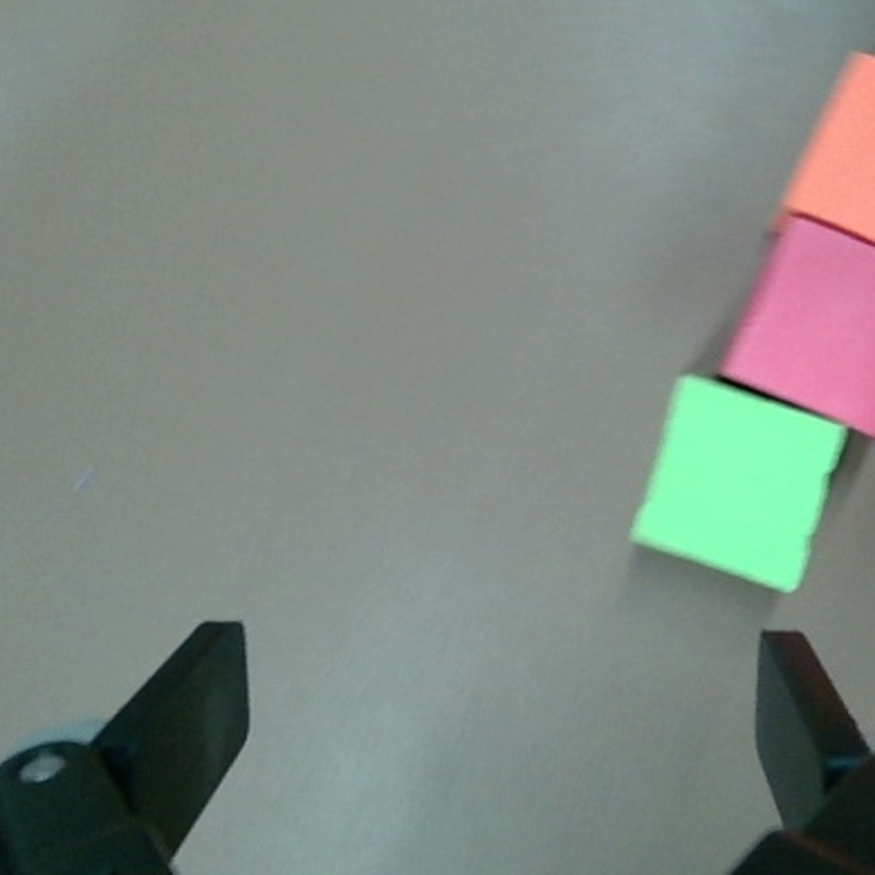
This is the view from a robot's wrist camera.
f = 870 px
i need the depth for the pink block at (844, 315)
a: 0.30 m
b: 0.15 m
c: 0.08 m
a: 0.30 m
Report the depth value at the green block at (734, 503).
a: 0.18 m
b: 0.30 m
b: 0.30 m
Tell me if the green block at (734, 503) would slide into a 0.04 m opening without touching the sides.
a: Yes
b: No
b: No
